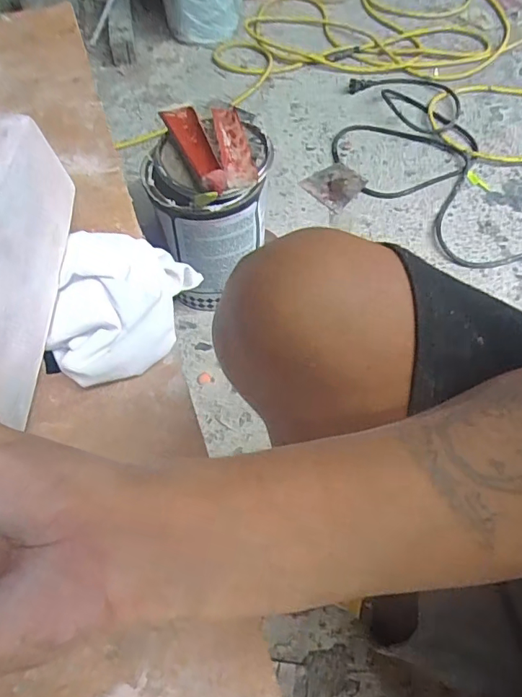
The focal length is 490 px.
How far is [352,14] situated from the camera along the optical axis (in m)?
1.12

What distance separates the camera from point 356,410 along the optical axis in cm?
23.5

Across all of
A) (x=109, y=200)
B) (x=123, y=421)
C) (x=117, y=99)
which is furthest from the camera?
(x=117, y=99)

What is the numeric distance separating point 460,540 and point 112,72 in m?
1.16

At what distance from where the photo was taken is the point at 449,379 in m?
0.23

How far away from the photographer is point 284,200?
87.2 cm

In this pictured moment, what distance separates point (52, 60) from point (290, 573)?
67.9 cm

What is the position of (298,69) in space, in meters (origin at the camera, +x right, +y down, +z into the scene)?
(0.083, -0.608, 1.069)

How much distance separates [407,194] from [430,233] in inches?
3.76

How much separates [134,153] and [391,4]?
0.78 meters

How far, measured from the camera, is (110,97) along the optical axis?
1.01m

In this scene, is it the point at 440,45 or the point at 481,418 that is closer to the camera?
the point at 481,418

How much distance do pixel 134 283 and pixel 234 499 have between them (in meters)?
0.28

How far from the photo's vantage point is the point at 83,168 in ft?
1.71

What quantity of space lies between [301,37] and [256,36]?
0.338 ft

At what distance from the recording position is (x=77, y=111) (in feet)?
1.85

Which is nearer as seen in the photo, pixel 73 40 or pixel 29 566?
pixel 29 566

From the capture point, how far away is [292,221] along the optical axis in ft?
2.83

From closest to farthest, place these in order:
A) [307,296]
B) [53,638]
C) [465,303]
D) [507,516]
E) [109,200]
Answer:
[53,638], [507,516], [307,296], [465,303], [109,200]

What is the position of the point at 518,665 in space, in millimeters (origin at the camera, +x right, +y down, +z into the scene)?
(146, 180, 278)

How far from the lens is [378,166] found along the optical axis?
0.92 m

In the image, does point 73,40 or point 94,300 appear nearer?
point 94,300

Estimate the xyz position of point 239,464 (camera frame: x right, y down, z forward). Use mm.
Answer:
(-8, 45, 190)
